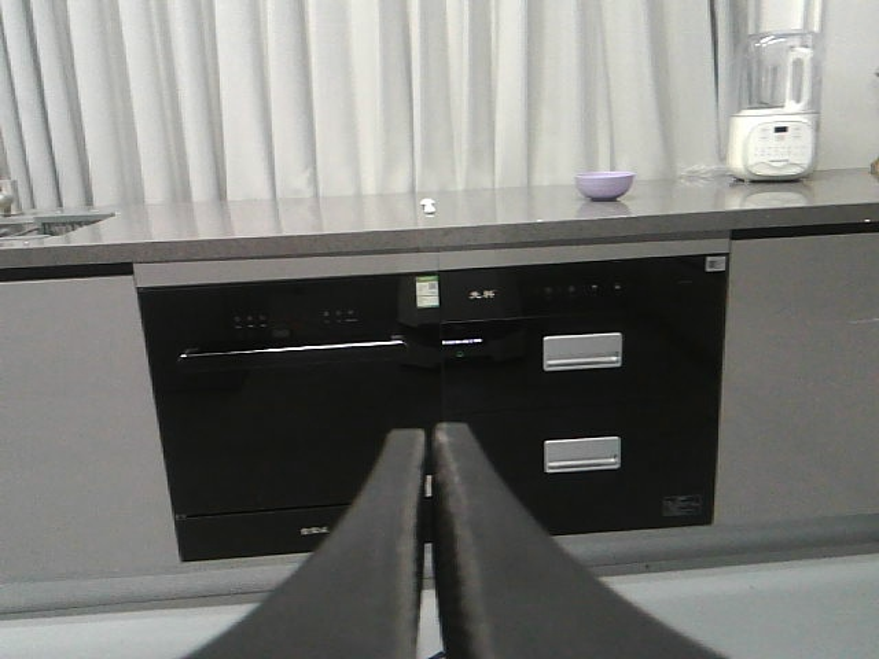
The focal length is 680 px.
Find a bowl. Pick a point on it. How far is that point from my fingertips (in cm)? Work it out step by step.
Where the fingertips would meet: at (425, 468), depth ~ 12.0 cm
Bowl: at (602, 186), depth ~ 151.2 cm
Ahead = object depth - fingertip depth = 151.2 - 12.0 = 139.2 cm
Right of the fingertips ~ 39.7 cm
Down from the fingertips ~ -28.4 cm
Straight-line distance = sqrt(ahead**2 + right**2 + down**2) = sqrt(139.2**2 + 39.7**2 + (-28.4)**2) = 147.5 cm
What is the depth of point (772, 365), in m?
1.44
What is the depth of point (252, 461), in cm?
142.7
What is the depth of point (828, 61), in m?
1.89
